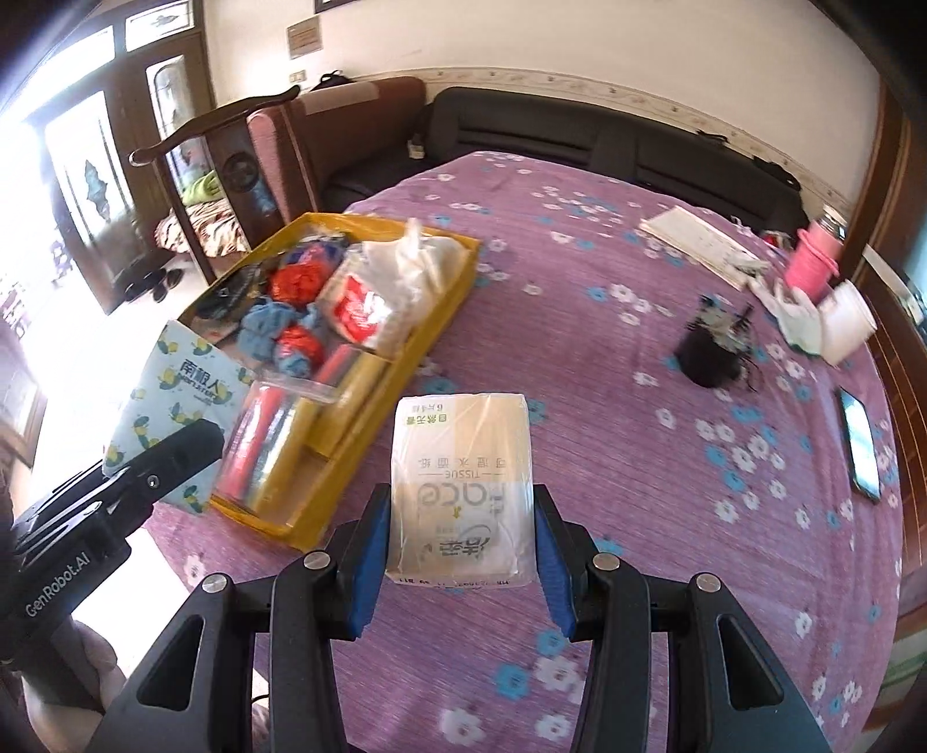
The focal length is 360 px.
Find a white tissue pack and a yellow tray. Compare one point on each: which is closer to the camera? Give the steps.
White tissue pack: pixel (462, 529), depth: about 10.2 cm
Yellow tray: pixel (307, 526), depth: about 17.6 cm
Depths: 10.2 < 17.6
Closer to the camera: white tissue pack
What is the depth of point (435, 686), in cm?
14.8
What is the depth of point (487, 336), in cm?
30.6
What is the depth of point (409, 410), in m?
0.123
